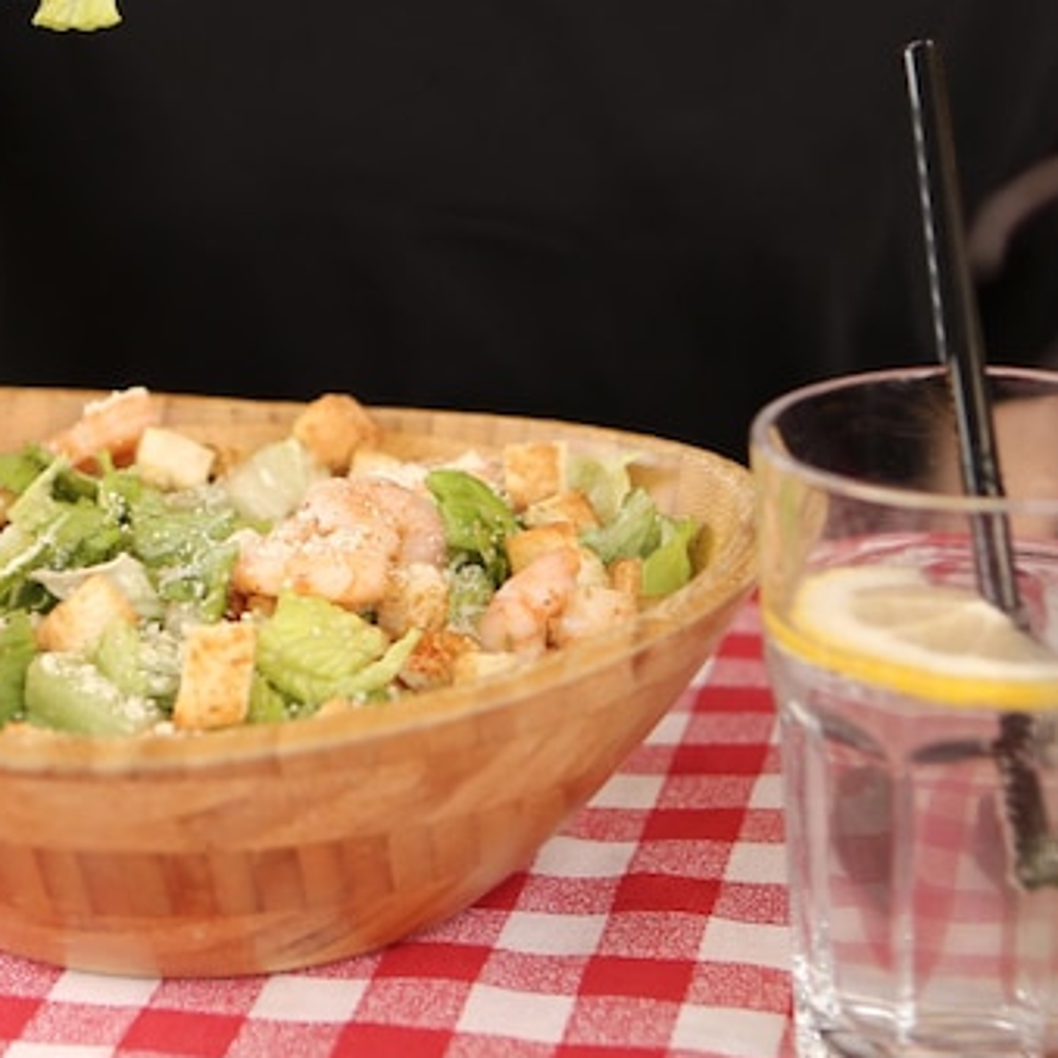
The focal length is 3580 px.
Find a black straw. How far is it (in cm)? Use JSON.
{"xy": [956, 319], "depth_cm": 60.8}
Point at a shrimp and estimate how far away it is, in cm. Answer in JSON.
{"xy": [344, 544], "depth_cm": 67.7}
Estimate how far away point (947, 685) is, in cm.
59.2
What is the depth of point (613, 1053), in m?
0.631
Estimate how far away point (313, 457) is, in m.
0.756
